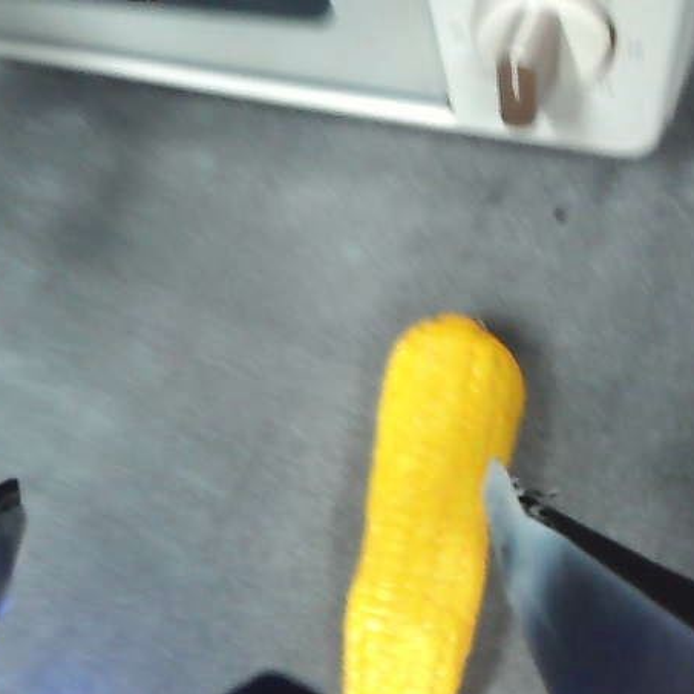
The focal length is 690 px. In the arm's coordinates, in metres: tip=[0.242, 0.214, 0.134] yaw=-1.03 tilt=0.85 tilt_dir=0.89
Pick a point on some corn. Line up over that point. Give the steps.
Corn: at (452, 399)
Going straight down, the gripper lands at: (364, 560)
Gap right in the image ≈ 0.031 m
Gap up in the image ≈ 0.047 m
Image right, in the arm's axes = (cos(yaw), sin(yaw)) = (cos(-1.03), sin(-1.03)) = (0.515, -0.857)
Image up, in the arm's axes = (-sin(yaw), cos(yaw)) = (0.857, 0.515)
Move = gap right * image right + gap up * image up = 0.031 * (0.515, -0.857) + 0.047 * (0.857, 0.515) = (0.056, -0.002) m
Goal = tip + move = (0.242, 0.214) + (0.056, -0.002) = (0.298, 0.212) m
Length of the move = sqrt(0.056^2 + (-0.002)^2) = 0.056 m
Already lined up (within 0.02 m)? 0.056 >= 0.02, so no
